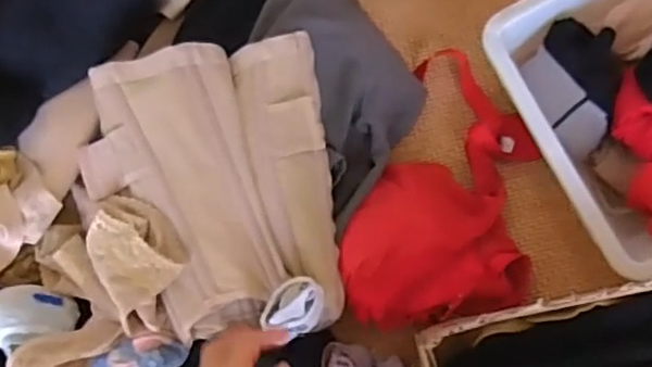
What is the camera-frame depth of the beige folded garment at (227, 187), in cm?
63.2
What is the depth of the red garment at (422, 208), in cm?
67.8
